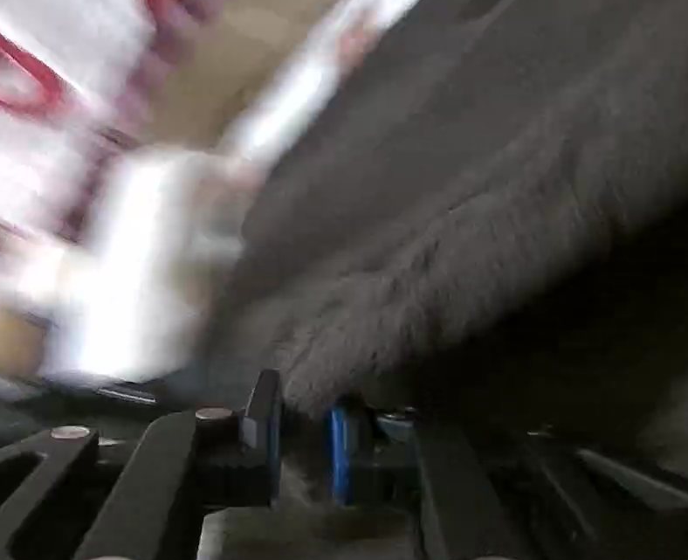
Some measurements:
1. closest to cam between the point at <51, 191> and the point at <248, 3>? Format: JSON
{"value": "point at <248, 3>"}
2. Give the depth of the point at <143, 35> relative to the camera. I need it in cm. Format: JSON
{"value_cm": 56.6}
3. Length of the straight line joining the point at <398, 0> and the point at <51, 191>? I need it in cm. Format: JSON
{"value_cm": 59.8}
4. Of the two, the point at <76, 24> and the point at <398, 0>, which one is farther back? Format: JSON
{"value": "point at <76, 24>"}
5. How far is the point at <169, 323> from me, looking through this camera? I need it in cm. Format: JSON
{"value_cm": 52.9}
